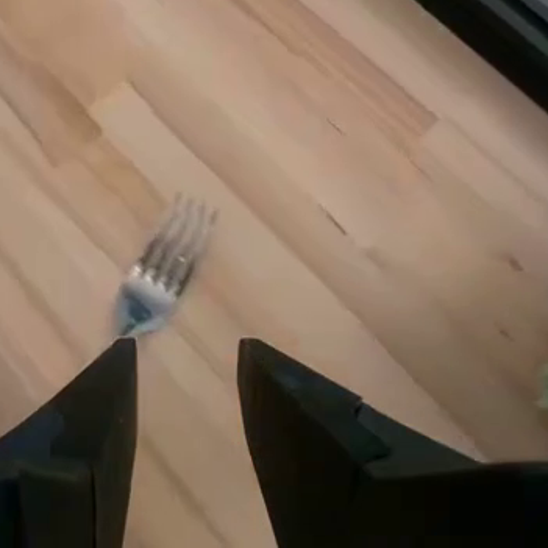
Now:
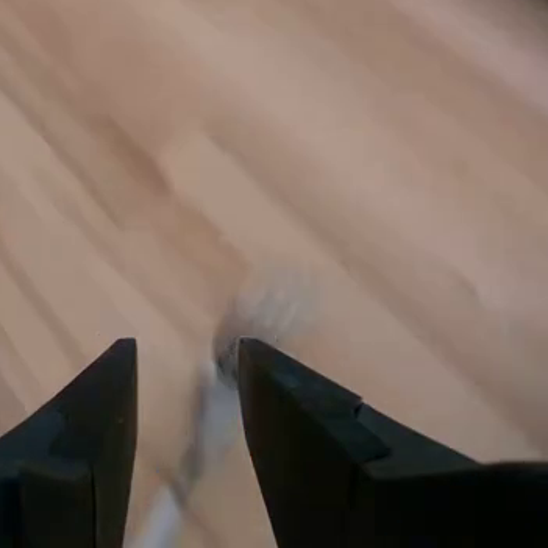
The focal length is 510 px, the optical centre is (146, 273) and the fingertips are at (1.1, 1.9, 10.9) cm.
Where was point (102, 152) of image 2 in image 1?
[40, 98]
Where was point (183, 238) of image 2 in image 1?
[110, 176]
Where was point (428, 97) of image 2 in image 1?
[317, 70]
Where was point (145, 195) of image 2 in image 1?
[77, 138]
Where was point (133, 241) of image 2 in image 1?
[66, 176]
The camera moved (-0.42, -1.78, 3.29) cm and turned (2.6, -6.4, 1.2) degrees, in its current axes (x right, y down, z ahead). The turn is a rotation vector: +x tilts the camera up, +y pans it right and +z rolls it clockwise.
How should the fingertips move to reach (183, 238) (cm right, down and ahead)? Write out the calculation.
In image 1: (110, 176)
Lens distortion: small
Without the rotation = (110, 176) rotated by (-2.6, 6.4, -1.2) degrees = (165, 200)
Shift in y = 200 - 238 = -38 px
Pixels from centre = 200 - 273 = -73 px
Depth = (focal length * move down - pixels from centre * move ahead) / shift = (510 * (-1.78) - (-73) * 3.29) / (-38) = (-907.8 - (-240.17)) / (-38) = -667.63 / (-38) = 17.6 cm
Right of the camera = (x - centre x) * depth / focal length = (183 - 146) * 17.6 / 510 = 1.3 cm
Down from the camera = (y - centre y) * depth / focal length = (238 - 273) * 17.6 / 510 = -1.2 cm
Offset = (right, down, depth) - fingertips = (1.3, -1.2, 17.6) - (1.1, 1.9, 10.9) = (0.2, -3.1, 6.7) cm
Between the fingers? no
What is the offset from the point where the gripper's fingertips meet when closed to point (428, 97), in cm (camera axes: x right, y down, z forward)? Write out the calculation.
In image 1: (317, 70)
Lens distortion: small
Without the rotation = (317, 70) rotated by (-2.6, 6.4, -1.2) degrees = (375, 84)
Shift in x = 375 - 428 = -53 px
Pixels from centre = 375 - 146 = 229 px
Depth = (focal length * move right - pixels from centre * move ahead) / shift = (510 * (-0.42) - 229 * 3.29) / (-53) = (-214.2 - 753.41) / (-53) = -967.61 / (-53) = 18.3 cm
Right of the camera = (x - centre x) * depth / focal length = (428 - 146) * 18.3 / 510 = 10.1 cm
Down from the camera = (y - centre y) * depth / focal length = (97 - 273) * 18.3 / 510 = -6.3 cm
Offset = (right, down, depth) - fingertips = (10.1, -6.3, 18.3) - (1.1, 1.9, 10.9) = (9.0, -8.2, 7.4) cm
Between the fingers? no
